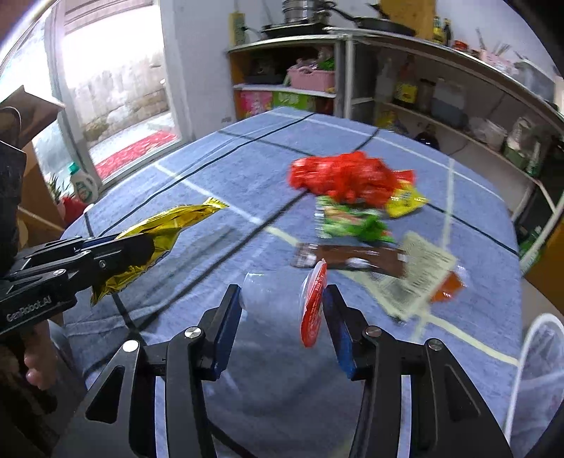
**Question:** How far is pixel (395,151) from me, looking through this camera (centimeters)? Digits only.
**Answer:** 32.4

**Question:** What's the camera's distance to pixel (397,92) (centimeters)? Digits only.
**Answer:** 74.9

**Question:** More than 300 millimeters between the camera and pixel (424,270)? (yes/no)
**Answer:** no

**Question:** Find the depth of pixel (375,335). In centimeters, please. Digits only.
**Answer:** 7.2

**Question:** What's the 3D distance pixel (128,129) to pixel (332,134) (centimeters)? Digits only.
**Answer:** 340.3

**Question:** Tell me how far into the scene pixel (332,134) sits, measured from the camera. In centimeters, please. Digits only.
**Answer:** 36.9

